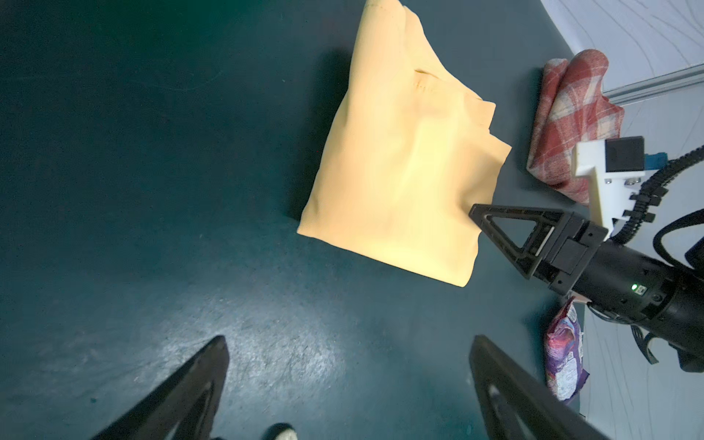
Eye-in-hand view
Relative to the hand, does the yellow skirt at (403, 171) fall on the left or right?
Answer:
right
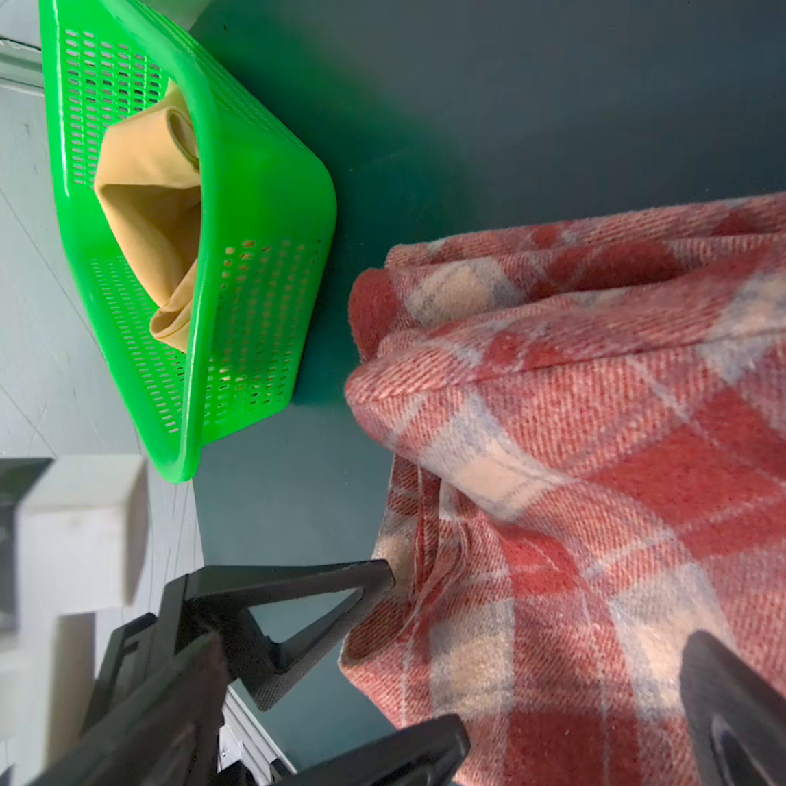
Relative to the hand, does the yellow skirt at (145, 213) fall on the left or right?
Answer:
left
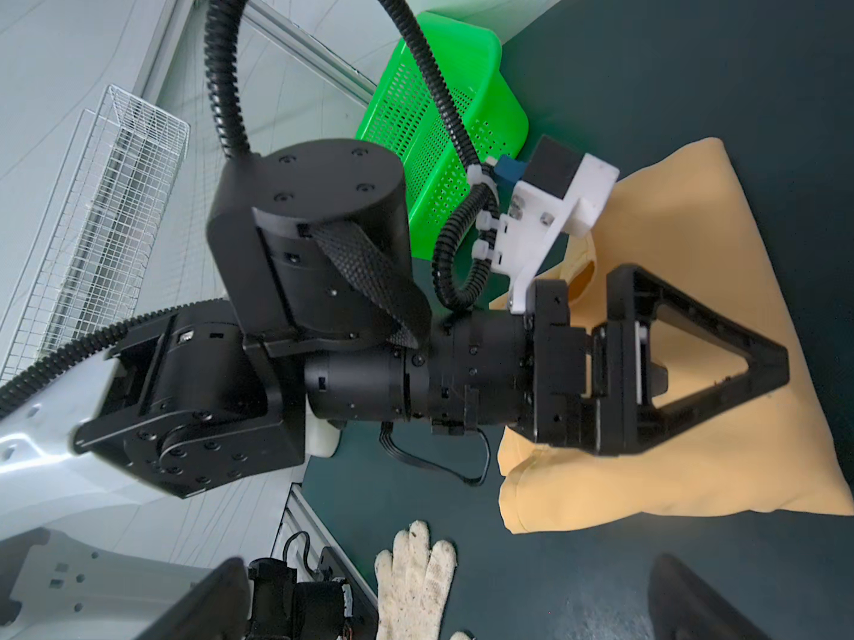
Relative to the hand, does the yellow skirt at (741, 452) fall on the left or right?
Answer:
right
